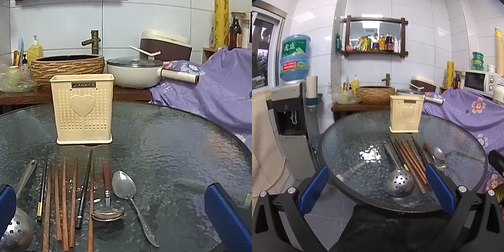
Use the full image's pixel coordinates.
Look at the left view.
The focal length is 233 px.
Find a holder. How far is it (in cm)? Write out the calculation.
Pixel: (81, 109)
Opposite edges: (54, 109), (112, 108)
Size in the image = sqrt((112 - 54)^2 + (109 - 108)^2) = 58 px
Actual size ≈ 13.3 cm
Depth = focal length * actual size / size in the image = 233 * 13.3 / 58 = 53.4 cm
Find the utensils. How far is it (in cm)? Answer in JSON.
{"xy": [71, 202], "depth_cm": 34.8}
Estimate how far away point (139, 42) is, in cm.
145.2
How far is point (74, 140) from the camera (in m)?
0.561
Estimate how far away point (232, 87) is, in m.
0.990
